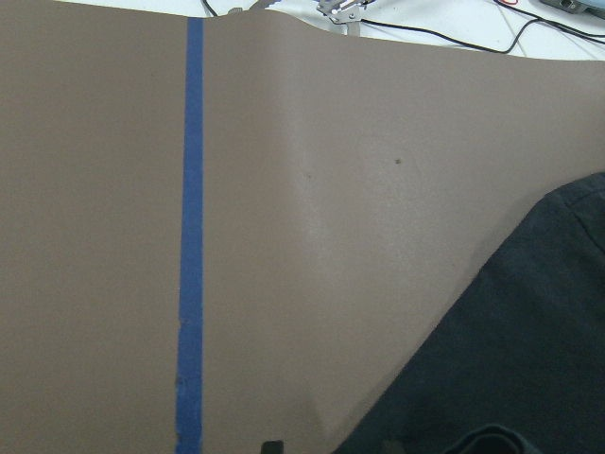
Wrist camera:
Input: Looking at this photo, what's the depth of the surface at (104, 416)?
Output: 6.5 inches
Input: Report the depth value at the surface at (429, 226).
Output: 9.7 inches
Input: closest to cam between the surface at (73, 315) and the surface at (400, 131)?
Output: The surface at (73, 315)
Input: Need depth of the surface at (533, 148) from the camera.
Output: 11.8 inches
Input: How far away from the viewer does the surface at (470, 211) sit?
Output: 10.2 inches
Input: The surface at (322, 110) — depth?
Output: 10.8 inches
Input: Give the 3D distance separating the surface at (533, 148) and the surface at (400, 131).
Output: 3.8 inches
